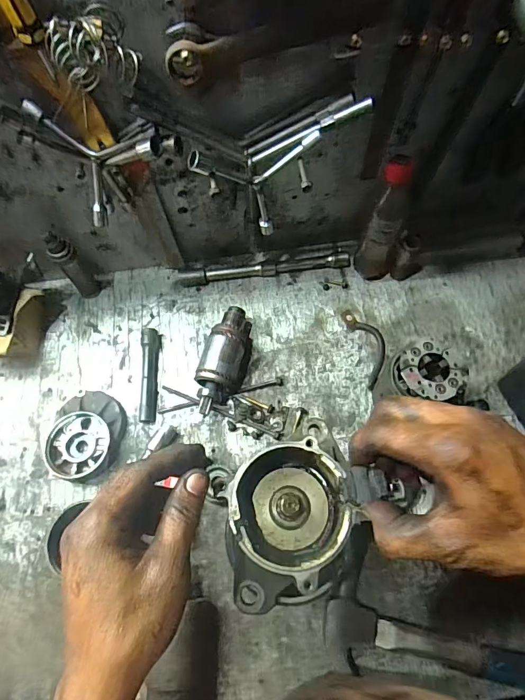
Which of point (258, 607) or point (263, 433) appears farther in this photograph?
point (263, 433)

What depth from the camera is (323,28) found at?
365mm

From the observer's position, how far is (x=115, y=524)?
0.24 m

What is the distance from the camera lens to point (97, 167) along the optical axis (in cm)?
41.1

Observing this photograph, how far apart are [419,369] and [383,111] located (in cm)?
27.2

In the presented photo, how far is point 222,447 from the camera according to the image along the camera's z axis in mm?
531

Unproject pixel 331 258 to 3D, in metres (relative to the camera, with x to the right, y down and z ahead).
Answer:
(0.104, -0.137, 0.621)

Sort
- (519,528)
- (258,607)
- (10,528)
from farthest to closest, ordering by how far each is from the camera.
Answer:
(10,528), (258,607), (519,528)

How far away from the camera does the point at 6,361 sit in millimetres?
589

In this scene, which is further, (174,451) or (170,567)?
(174,451)

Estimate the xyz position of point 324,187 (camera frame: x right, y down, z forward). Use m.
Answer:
(0.081, -0.213, 0.542)

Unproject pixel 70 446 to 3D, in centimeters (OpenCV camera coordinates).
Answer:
(-24.3, 12.2, 52.1)

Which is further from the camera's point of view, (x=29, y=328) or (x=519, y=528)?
(x=29, y=328)

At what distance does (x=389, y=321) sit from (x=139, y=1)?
453 mm

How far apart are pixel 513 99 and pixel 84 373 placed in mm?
628

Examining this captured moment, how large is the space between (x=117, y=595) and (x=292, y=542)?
0.14 metres

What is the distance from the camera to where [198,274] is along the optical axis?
0.62 metres

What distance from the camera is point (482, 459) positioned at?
210 millimetres

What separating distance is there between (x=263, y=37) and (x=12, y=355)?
0.51 metres

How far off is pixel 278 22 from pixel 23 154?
0.938 ft

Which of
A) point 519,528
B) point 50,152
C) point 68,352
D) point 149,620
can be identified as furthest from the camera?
point 68,352

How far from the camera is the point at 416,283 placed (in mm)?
618

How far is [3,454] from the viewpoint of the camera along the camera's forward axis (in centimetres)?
53.6
